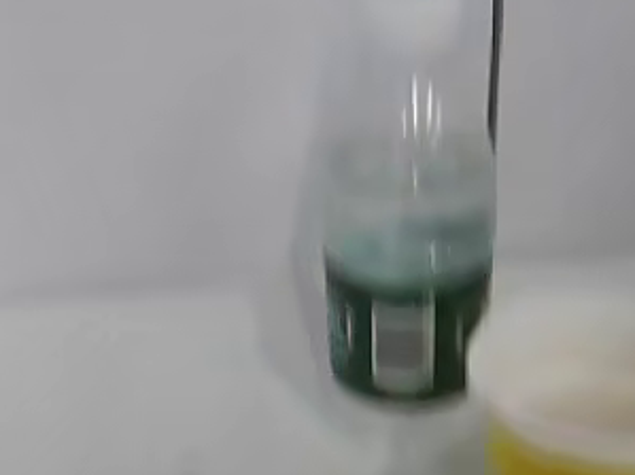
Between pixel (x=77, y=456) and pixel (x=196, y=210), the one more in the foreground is pixel (x=77, y=456).
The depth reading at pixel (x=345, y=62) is 44.3 cm.
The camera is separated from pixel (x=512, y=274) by 48.8 cm.
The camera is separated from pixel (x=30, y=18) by 42.3 cm.
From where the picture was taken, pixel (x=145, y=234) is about 47.5 cm away.
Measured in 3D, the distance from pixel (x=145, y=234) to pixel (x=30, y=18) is 10.7 cm.
